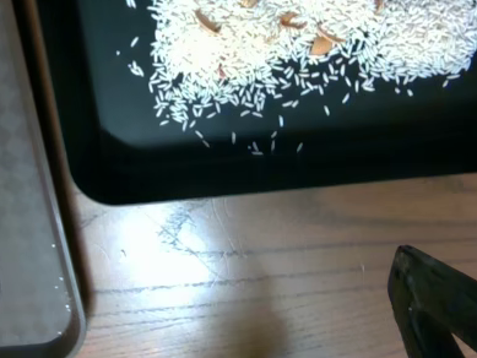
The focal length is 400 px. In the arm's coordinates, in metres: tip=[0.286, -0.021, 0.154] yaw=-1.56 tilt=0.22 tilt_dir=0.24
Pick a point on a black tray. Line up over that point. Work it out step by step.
Black tray: at (391, 135)
Spot straight below the gripper: (199, 138)
Gap right in the image ≈ 0.120 m
Gap up in the image ≈ 0.005 m
Image right, in the arm's axes = (cos(yaw), sin(yaw)) = (cos(-1.56), sin(-1.56)) = (0.011, -1.000)
Image up, in the arm's axes = (-sin(yaw), cos(yaw)) = (1.000, 0.011)
Move = gap right × image right + gap up × image up = 0.120 × (0.011, -1.000) + 0.005 × (1.000, 0.011) = (0.006, -0.120) m
Target = tip + move = (0.286, -0.021) + (0.006, -0.120) = (0.292, -0.141) m
Length of the move = √(0.006² + (-0.120)²) = 0.120 m
Already lined up (within 0.02 m)? 0.120 ≥ 0.02, so no
